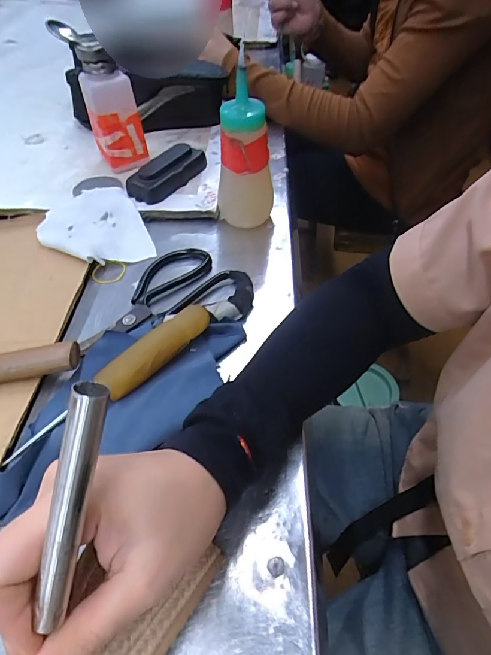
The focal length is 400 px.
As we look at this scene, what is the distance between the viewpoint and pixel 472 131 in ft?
2.273

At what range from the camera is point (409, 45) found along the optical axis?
0.529 meters

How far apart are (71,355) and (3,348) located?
0.087 metres

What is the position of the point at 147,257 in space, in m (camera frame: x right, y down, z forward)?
(-0.108, -0.078, 0.441)

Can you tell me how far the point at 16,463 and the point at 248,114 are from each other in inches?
14.01

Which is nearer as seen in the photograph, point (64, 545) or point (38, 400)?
point (64, 545)

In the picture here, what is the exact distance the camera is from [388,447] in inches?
17.93

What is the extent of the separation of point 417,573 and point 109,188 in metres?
0.518

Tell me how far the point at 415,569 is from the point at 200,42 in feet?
2.948

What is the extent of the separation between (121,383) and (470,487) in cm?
25.6

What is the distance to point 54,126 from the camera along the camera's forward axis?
2.032 feet

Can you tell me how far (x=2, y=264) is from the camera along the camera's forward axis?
43.0cm

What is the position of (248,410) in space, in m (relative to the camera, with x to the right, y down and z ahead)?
(0.002, 0.049, 0.236)

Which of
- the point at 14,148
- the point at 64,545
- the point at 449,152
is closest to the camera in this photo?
the point at 64,545

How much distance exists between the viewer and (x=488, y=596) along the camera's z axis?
0.238 meters

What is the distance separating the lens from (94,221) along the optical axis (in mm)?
459

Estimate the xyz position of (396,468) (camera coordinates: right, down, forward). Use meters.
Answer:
(0.166, 0.154, 0.437)

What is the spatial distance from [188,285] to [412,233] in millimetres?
218

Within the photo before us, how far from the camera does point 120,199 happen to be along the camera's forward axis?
482 millimetres

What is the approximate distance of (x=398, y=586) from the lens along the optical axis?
14.76 inches

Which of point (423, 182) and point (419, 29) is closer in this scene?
point (419, 29)

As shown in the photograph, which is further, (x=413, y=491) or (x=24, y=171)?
(x=24, y=171)

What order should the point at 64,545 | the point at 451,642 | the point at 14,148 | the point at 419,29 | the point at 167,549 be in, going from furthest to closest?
the point at 14,148
the point at 419,29
the point at 451,642
the point at 167,549
the point at 64,545
